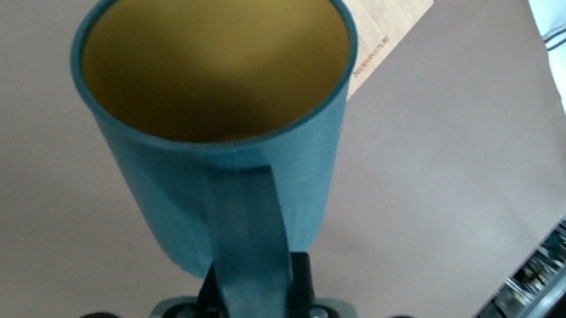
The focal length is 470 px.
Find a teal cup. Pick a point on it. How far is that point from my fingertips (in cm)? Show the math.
Where the fingertips would meet: at (261, 296), depth: about 16.4 cm
Teal cup: at (212, 63), depth: about 18.1 cm
Ahead = object depth - fingertip depth = 18.1 - 16.4 = 1.7 cm
Right of the fingertips: about -2.0 cm
Down from the fingertips: about -8.3 cm
Total distance = sqrt(ahead^2 + right^2 + down^2) = sqrt(1.7^2 + (-2.0)^2 + (-8.3)^2) = 8.7 cm
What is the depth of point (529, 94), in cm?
94.5
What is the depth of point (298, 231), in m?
0.15
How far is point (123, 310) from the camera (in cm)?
64.9
